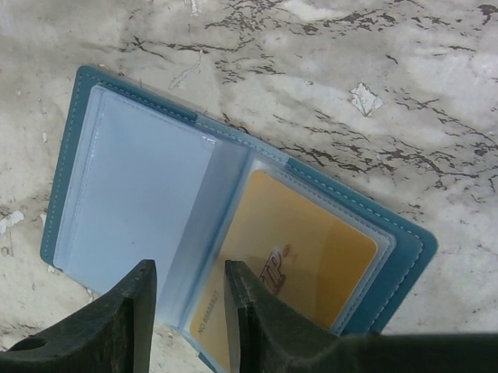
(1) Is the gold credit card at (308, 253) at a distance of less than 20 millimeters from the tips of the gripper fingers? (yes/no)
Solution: no
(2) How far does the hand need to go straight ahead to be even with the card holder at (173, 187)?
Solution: I'd say 33 millimeters.
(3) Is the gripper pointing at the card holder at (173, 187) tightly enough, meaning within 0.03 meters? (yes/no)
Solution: yes
